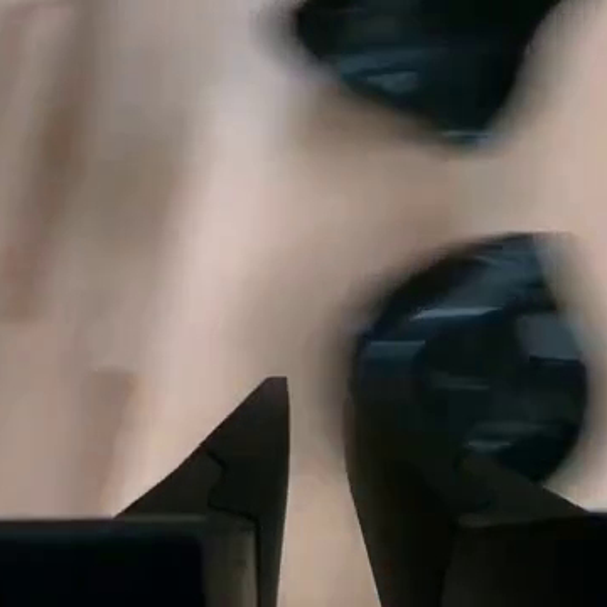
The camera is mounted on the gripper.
How far in front of the tool tip does the blurred plate @ (471, 361) sit along the gripper's axis, ignoring sideways offset? (Unit: cm) Reply in plain English. Moving straight along its axis, the tool tip reaches the level of the blurred plate @ (471, 361) after 6.5 centimetres.
Would lining up on the blurred plate @ (471, 361) mean heading right? Write 1 for yes and 0 for no. 1
